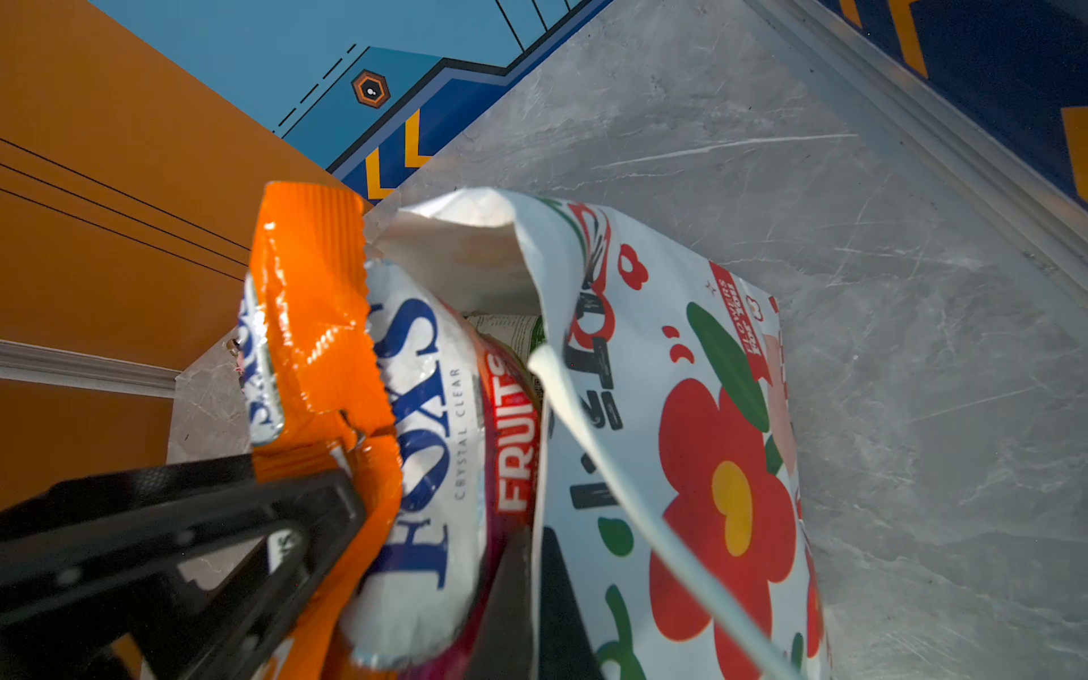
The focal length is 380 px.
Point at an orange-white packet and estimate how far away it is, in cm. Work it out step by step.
Location: (315, 390)
Endpoints: (250, 434), (393, 423)
Size in the image = √((393 − 250)² + (434 − 423)²) = 143 px
Real size ≈ 3.4 cm
Depth = focal length × real size / size in the image = 380 × 3.4 / 143 = 9.0 cm
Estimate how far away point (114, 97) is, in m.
0.428
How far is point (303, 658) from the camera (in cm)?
8.1
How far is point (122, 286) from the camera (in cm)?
61.6
